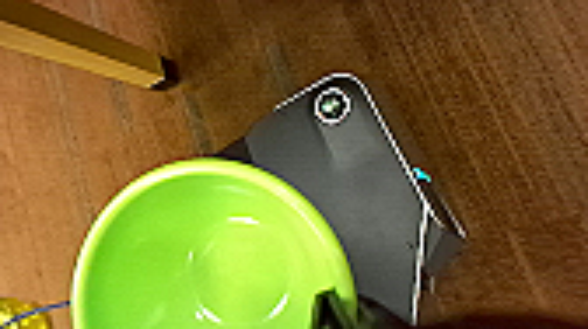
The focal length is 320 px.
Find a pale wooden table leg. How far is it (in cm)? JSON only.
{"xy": [40, 33], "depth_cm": 64.0}
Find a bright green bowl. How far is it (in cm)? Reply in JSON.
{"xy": [211, 253], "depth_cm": 16.2}
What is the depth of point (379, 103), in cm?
49.3
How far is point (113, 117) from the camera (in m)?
1.15
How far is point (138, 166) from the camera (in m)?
1.09
